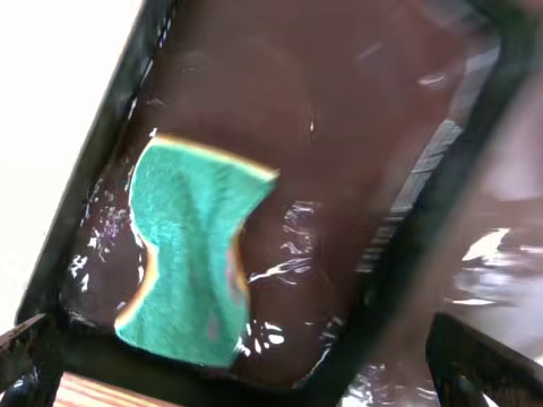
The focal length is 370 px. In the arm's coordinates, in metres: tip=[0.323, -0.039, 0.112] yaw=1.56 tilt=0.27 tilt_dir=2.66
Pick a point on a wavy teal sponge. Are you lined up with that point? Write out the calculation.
Wavy teal sponge: at (200, 187)
Going straight down, the gripper lands at: (220, 227)
Offset right in the picture ≈ -0.010 m
Offset up in the picture ≈ 0.022 m
Picture right, in the arm's axes = (cos(yaw), sin(yaw)) = (cos(1.56), sin(1.56)) = (0.011, 1.000)
Picture up, in the arm's axes = (-sin(yaw), cos(yaw)) = (-1.000, 0.011)
Move = offset right * picture right + offset up * picture up = -0.010 * (0.011, 1.000) + 0.022 * (-1.000, 0.011) = (-0.022, -0.010) m
Goal = tip + move = (0.323, -0.039) + (-0.022, -0.010) = (0.301, -0.049) m
Distance to move = sqrt((-0.022)^2 + (-0.010)^2) = 0.024 m
Lined up (within 0.02 m)? 0.024 >= 0.02, so no
